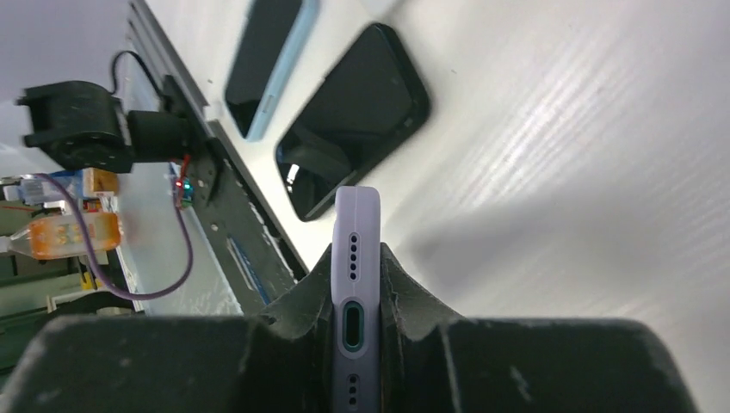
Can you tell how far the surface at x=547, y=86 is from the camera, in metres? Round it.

~0.17 m

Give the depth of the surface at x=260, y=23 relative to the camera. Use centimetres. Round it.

~31 cm

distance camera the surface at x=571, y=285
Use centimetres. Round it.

~17 cm

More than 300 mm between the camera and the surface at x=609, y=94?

no

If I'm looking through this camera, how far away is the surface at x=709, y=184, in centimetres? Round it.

~13 cm

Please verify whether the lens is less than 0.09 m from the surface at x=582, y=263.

no

